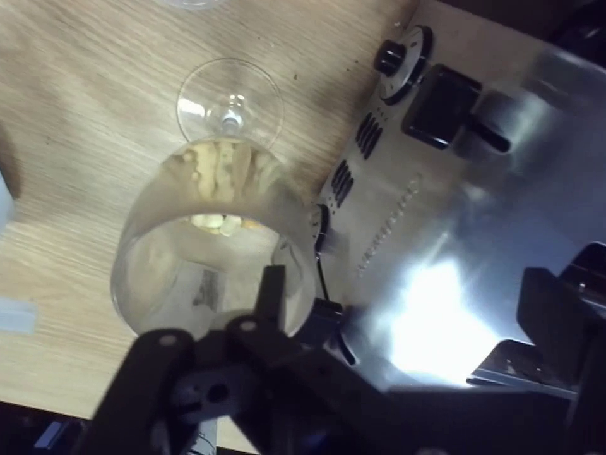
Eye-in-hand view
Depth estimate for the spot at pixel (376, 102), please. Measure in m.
Approx. 0.34 meters
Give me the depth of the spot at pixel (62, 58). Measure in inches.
Approx. 13 inches
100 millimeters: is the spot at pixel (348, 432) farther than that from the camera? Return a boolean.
False
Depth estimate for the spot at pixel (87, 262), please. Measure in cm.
Approx. 41 centimeters
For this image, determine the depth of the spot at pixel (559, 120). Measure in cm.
Approx. 19 centimeters
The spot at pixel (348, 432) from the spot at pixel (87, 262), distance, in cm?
Approx. 39 centimeters
